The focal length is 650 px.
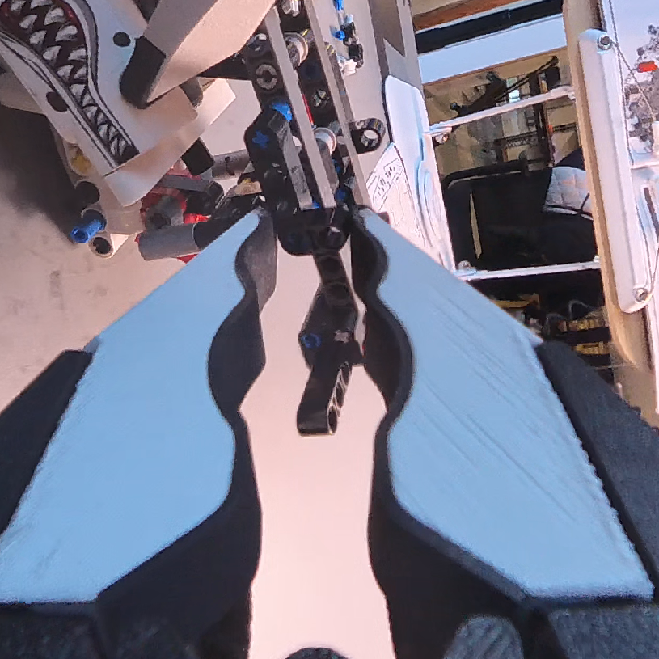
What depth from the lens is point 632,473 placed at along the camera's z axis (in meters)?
0.078

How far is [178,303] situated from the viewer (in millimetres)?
104

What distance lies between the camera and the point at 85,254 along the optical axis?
17.4cm

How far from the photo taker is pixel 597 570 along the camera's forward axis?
0.068m

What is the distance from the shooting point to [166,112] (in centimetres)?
13.6

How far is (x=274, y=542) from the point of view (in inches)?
10.08

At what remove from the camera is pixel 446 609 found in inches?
2.89
